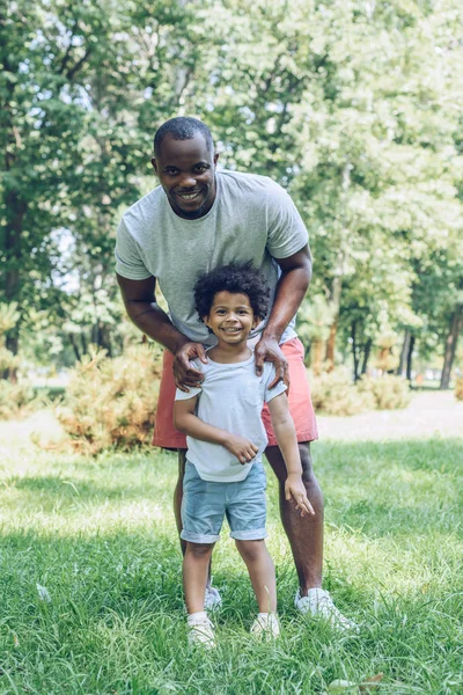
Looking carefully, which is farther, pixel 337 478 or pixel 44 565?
pixel 337 478

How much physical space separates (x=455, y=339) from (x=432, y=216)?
1507 centimetres

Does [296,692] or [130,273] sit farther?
[130,273]

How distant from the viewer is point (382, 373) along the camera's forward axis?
17750 mm

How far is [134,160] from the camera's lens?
650 inches

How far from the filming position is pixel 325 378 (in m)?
14.6

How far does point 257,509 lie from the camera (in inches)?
113

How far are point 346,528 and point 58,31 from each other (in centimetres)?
1574

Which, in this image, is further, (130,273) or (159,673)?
(130,273)

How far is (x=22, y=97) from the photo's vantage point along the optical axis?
604 inches

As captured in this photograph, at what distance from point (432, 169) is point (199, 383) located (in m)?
15.8

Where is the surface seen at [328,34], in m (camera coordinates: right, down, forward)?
(2.28, -7.40, 17.09)

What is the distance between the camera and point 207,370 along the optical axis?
289cm

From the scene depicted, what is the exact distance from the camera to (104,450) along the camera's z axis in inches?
313

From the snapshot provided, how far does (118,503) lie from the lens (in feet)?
16.7

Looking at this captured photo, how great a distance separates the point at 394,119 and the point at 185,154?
15018mm

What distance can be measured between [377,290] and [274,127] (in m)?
5.05

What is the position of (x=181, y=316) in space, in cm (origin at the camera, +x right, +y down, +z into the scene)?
(-22, -13, 318)

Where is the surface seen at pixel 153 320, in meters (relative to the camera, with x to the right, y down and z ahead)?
(-0.34, -0.12, 3.19)

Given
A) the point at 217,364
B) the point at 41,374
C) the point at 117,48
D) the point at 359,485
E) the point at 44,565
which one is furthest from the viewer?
the point at 117,48

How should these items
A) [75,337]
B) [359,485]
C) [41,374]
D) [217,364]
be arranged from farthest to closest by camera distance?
[75,337]
[41,374]
[359,485]
[217,364]

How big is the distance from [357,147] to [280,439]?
48.3 feet

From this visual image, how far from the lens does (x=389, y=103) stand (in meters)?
16.6
